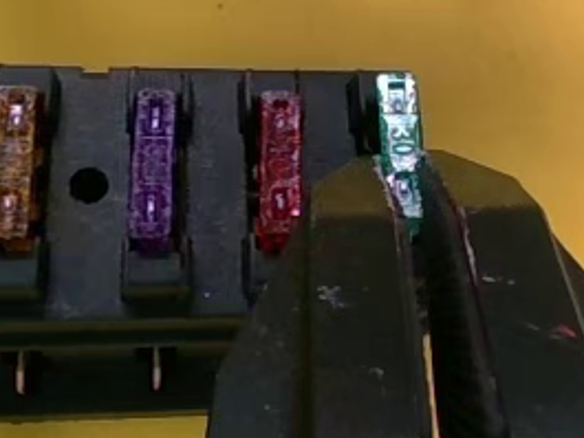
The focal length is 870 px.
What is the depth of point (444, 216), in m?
0.081
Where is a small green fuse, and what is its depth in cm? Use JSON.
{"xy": [402, 133], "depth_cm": 11.4}
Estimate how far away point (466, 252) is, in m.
0.074
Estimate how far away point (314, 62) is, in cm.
15.0
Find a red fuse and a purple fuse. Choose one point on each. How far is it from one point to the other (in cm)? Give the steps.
Red fuse: at (14, 203), depth: about 10.7 cm
Purple fuse: at (153, 144), depth: about 11.2 cm
Difference across the image: about 1.8 cm
Depth difference = 11.2 - 10.7 = 0.5 cm
Total distance = sqrt(difference across the image^2 + depth difference^2) = sqrt(1.8^2 + 0.5^2) = 1.9 cm
